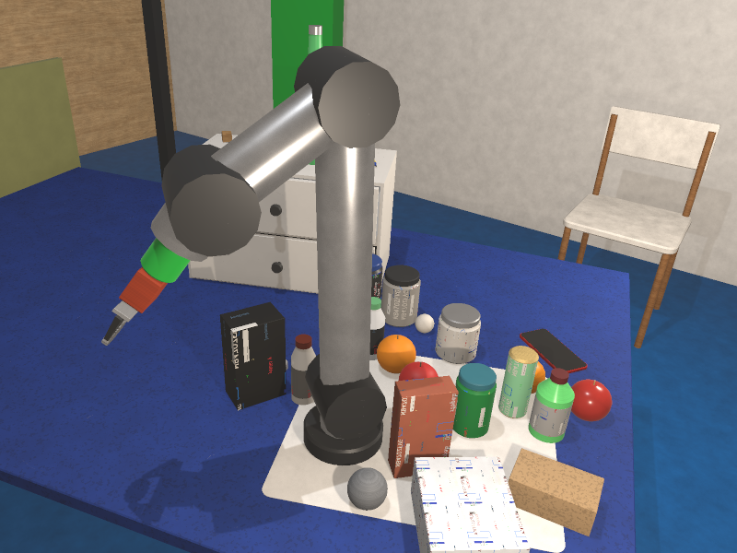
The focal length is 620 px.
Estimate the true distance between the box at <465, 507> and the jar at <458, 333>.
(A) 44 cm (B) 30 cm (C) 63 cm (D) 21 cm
A
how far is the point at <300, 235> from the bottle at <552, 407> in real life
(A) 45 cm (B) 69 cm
B
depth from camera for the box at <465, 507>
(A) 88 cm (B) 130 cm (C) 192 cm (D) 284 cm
A
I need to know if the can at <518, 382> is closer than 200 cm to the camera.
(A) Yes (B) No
A
